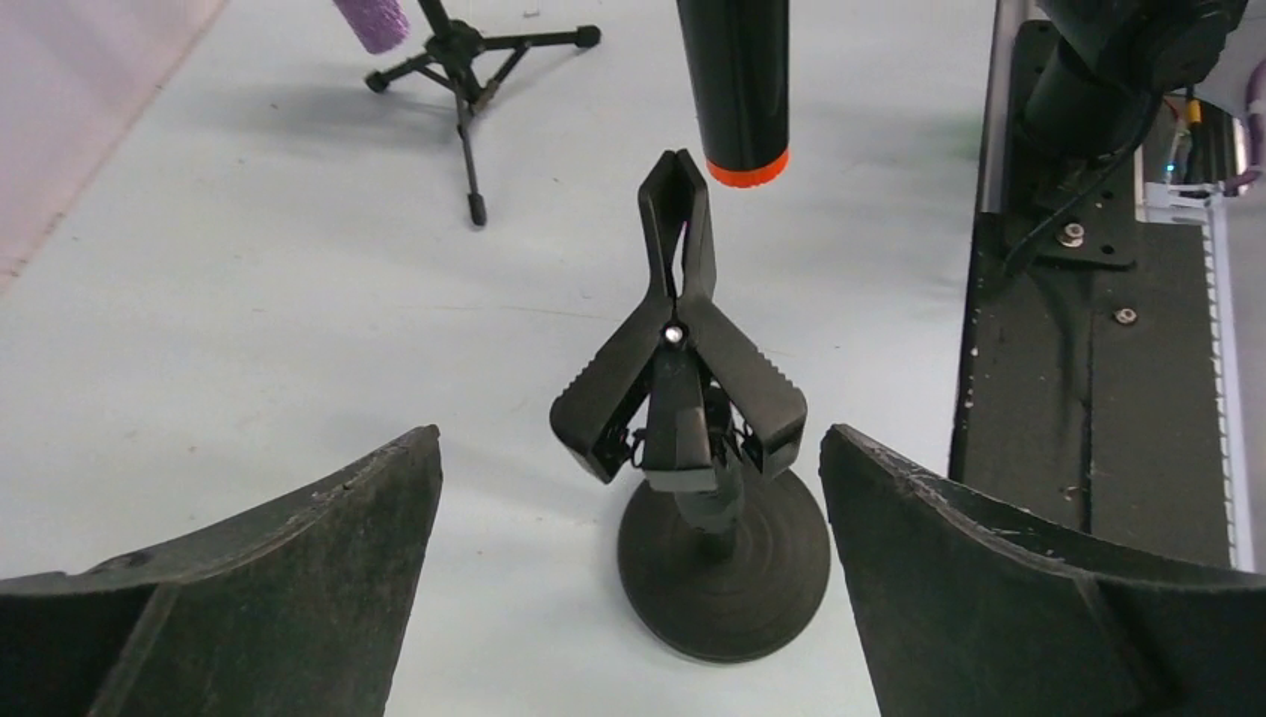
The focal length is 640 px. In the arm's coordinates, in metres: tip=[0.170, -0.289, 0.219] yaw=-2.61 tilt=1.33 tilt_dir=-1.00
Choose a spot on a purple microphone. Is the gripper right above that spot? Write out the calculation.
Purple microphone: at (379, 33)
Spot straight below the gripper: (630, 441)
Offset right in the picture: about -0.209 m
Offset up in the picture: about 0.368 m
Picture right, in the arm's axes = (cos(yaw), sin(yaw)) = (cos(-2.61), sin(-2.61)) = (-0.862, -0.507)
Picture up, in the arm's axes = (-sin(yaw), cos(yaw)) = (0.507, -0.862)
Move = offset right * picture right + offset up * picture up = -0.209 * (-0.862, -0.507) + 0.368 * (0.507, -0.862) = (0.367, -0.211) m
Goal = tip + move = (0.170, -0.289) + (0.367, -0.211) = (0.537, -0.500) m
Distance to move = sqrt(0.367^2 + (-0.211)^2) = 0.423 m
Lined up (within 0.02 m)? 0.423 >= 0.02, so no
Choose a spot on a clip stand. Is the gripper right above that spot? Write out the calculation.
Clip stand: at (723, 551)
Spot straight below the gripper: (630, 441)
Offset right in the picture: about 0.013 m
Offset up in the picture: about 0.010 m (measured in the arm's xy plane; from this camera angle, the point appears below the landing spot)
Picture right, in the arm's axes = (cos(yaw), sin(yaw)) = (cos(-2.61), sin(-2.61)) = (-0.862, -0.507)
Picture up, in the arm's axes = (-sin(yaw), cos(yaw)) = (0.507, -0.862)
Move = offset right * picture right + offset up * picture up = 0.013 * (-0.862, -0.507) + 0.010 * (0.507, -0.862) = (-0.006, -0.015) m
Goal = tip + move = (0.170, -0.289) + (-0.006, -0.015) = (0.164, -0.304) m
Distance to move = sqrt((-0.006)^2 + (-0.015)^2) = 0.016 m
Lined up (within 0.02 m)? 0.016 < 0.02, so yes
